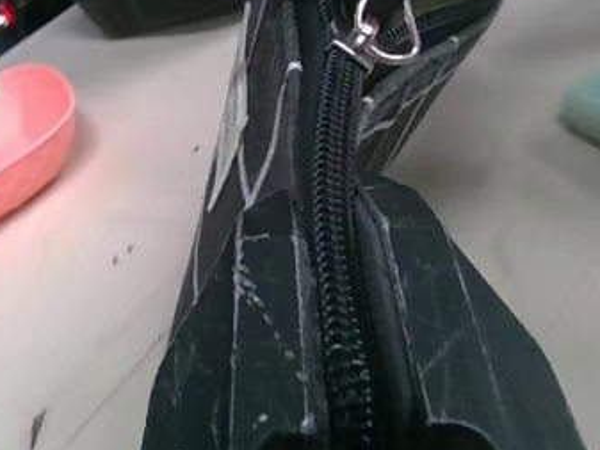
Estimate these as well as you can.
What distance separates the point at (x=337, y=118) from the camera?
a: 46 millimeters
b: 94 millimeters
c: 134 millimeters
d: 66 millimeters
b
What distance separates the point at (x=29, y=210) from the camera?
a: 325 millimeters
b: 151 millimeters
a
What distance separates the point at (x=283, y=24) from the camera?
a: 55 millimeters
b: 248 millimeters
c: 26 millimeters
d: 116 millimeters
d
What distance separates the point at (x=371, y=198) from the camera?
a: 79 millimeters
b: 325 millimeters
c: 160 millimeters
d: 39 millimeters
a
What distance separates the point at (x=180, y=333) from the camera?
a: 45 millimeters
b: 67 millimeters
b
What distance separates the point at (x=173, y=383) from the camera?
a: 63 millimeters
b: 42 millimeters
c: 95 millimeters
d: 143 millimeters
a
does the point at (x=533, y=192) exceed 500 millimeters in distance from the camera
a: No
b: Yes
a
